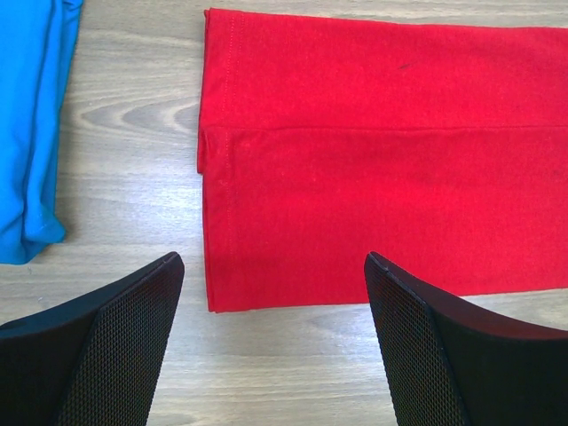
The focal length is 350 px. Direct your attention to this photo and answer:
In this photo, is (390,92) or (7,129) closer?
(7,129)

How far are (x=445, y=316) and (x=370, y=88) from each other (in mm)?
214

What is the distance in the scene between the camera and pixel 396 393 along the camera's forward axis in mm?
110

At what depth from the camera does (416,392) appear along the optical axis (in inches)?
3.65

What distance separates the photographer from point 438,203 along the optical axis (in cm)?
25.9

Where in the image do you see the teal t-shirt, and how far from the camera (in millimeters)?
(27, 133), 211 millimeters

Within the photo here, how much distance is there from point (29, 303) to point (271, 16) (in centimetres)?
26.1

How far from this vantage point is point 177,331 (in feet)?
0.792

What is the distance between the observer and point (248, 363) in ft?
0.805

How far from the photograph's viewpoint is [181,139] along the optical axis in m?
0.245

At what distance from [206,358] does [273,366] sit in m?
0.048

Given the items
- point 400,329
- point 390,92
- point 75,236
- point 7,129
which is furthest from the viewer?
point 390,92

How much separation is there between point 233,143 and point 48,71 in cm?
12.4

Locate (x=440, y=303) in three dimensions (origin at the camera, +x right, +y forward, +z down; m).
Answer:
(0.040, 0.089, 0.022)

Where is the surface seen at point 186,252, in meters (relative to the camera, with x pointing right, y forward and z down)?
(-0.070, 0.243, 0.025)

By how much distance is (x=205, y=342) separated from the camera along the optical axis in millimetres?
243

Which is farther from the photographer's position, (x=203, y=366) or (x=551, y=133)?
(x=551, y=133)

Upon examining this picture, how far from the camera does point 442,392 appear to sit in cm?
7.7
